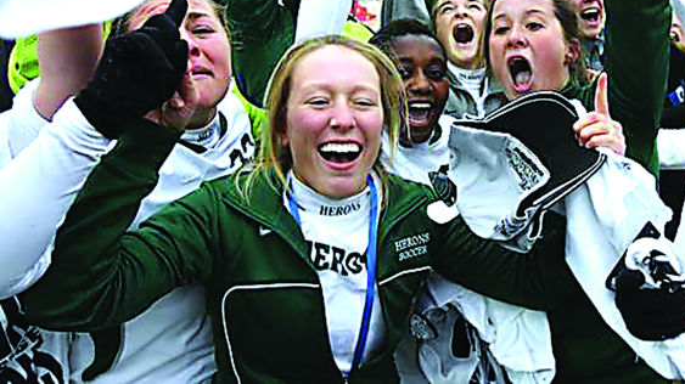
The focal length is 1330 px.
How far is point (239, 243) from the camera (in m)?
1.909
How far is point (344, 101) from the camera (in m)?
1.995
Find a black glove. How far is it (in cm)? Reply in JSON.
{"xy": [136, 72], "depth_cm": 160.7}
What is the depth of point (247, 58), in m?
2.533
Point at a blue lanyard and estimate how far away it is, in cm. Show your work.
Location: (369, 263)
Endpoints: (354, 370), (366, 175)
Apparent span = √((366 - 354)² + (370 - 175)²) = 195 px
Physical span ≈ 28.4 cm
Distance from the camera = focal length · physical span / apparent span = 1330 · 28.4 / 195 = 193.7 cm
